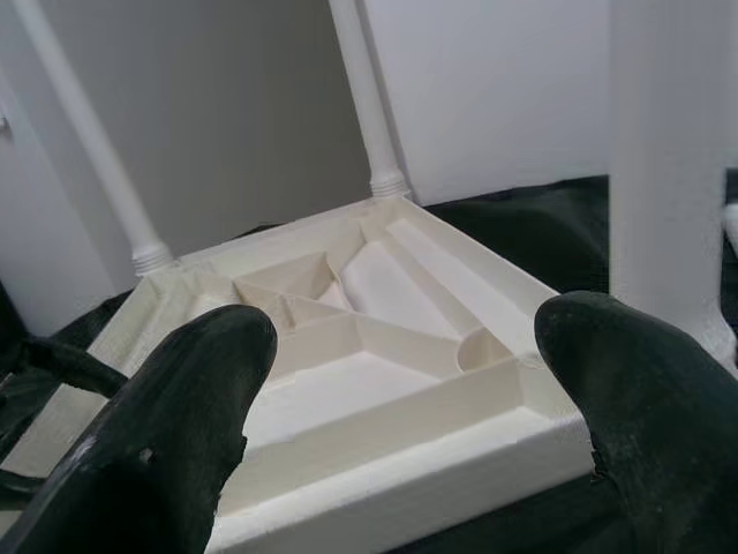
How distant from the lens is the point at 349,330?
36.5cm

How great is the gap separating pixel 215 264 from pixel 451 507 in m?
0.425

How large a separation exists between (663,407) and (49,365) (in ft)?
1.014

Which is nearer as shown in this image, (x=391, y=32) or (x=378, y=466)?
(x=378, y=466)

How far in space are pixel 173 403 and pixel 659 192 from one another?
176 millimetres

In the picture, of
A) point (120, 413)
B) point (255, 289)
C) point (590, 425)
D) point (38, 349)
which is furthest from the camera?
point (255, 289)

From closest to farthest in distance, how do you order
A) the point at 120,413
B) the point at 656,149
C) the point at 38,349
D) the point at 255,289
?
the point at 120,413, the point at 656,149, the point at 38,349, the point at 255,289

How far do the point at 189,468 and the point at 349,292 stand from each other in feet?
1.469

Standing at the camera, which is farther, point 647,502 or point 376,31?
point 376,31

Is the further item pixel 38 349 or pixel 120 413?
pixel 38 349

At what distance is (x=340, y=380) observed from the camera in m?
0.336

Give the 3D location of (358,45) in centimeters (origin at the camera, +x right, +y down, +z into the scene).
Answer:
(-1.4, -29.7, 60.9)

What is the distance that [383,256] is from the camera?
0.573 m

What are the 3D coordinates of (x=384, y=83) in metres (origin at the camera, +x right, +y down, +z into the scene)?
(0.021, -0.246, 0.606)

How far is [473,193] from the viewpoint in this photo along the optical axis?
578 mm

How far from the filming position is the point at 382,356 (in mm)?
352

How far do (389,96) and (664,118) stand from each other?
48.3cm

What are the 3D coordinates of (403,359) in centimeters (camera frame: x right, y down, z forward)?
(2.5, 6.3, 33.4)

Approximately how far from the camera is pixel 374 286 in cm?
51.0

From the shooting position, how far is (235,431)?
8.5 centimetres

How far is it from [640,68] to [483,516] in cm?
19.0

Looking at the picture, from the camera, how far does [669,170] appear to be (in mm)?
166

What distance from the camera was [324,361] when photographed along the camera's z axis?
0.364 m
